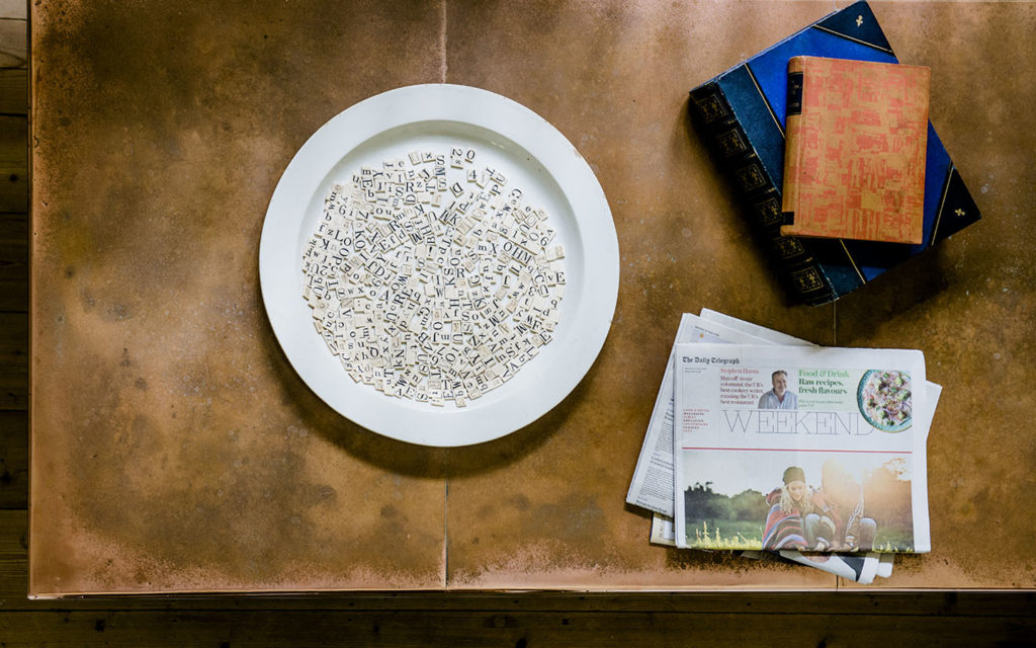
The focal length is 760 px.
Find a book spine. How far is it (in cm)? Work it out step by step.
Location: (757, 190)
Endpoints: (698, 87), (821, 303)
Apparent span = √((821 − 698)² + (303 − 87)²) = 249 px
True span ≈ 34.6 cm
Distance from the camera = focal length × true span / apparent span = 760 × 34.6 / 249 = 105.6 cm
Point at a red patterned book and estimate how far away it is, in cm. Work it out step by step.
Location: (855, 149)
Endpoints: (855, 62), (859, 239)
Apparent span = √((859 − 855)² + (239 − 62)²) = 177 px
True span ≈ 23.6 cm
Distance from the camera = focal length × true span / apparent span = 760 × 23.6 / 177 = 101.3 cm
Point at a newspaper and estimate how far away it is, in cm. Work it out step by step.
Location: (800, 449)
Endpoints: (676, 434), (924, 462)
Apparent span = √((924 − 676)² + (462 − 434)²) = 250 px
True span ≈ 36.0 cm
Distance from the camera = focal length × true span / apparent span = 760 × 36.0 / 250 = 109.4 cm
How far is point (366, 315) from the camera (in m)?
1.053
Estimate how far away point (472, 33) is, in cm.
107.5
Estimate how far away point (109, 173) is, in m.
1.049
